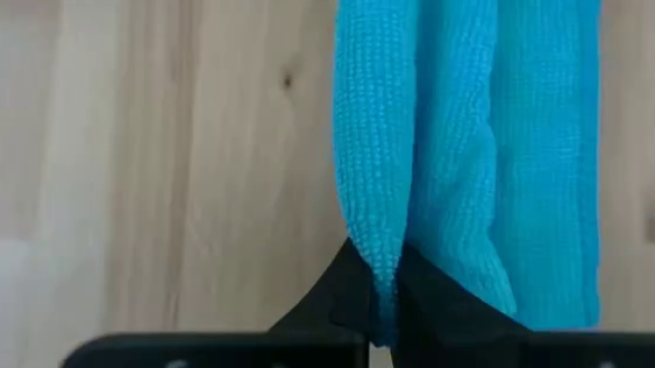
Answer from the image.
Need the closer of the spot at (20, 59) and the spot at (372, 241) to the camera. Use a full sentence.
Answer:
Of the spot at (20, 59) and the spot at (372, 241), the camera is closer to the spot at (372, 241).
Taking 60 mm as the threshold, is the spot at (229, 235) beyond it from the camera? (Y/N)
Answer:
Y
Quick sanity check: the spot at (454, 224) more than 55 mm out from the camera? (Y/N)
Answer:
Y
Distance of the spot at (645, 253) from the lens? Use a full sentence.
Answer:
Measured from the camera, the spot at (645, 253) is 99 mm away.
